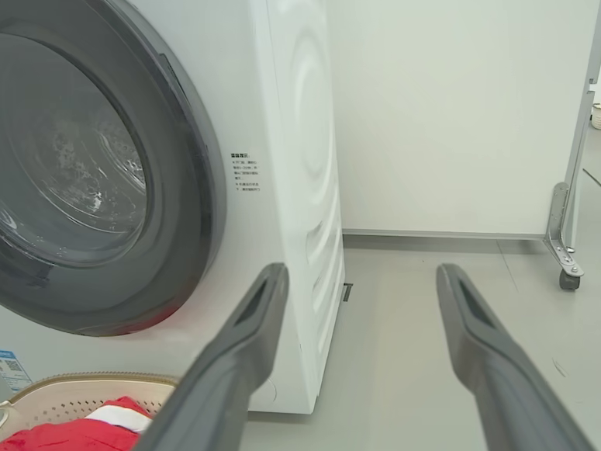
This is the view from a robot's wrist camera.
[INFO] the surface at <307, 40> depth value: 57 centimeters
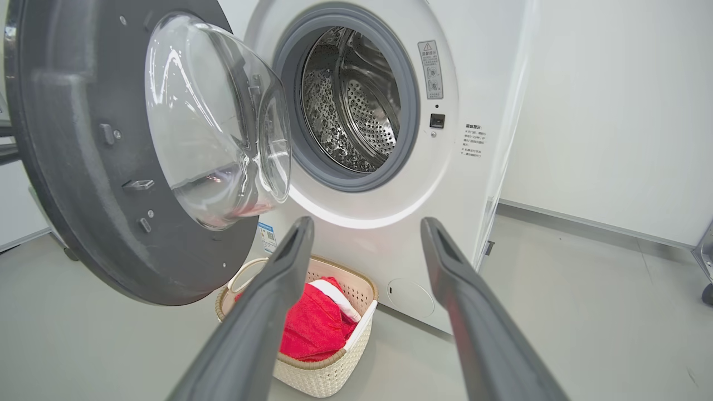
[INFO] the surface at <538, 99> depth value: 78 centimeters
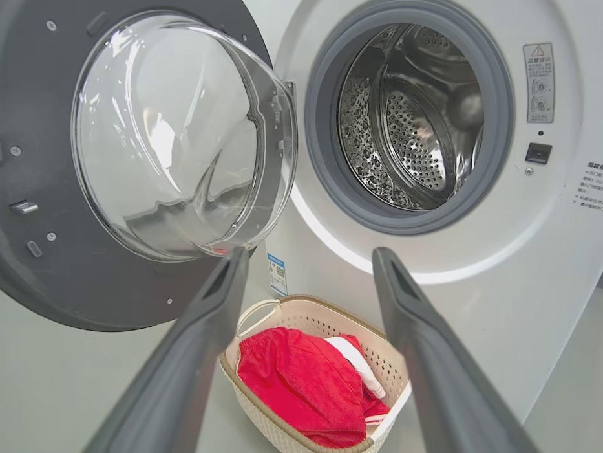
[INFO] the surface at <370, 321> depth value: 57 centimeters
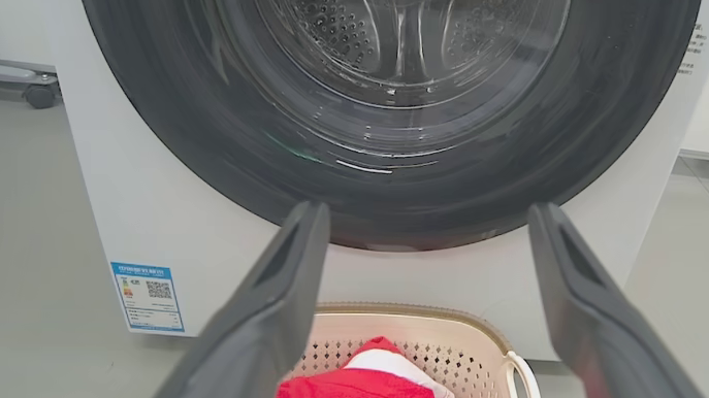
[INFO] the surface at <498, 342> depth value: 50 centimeters
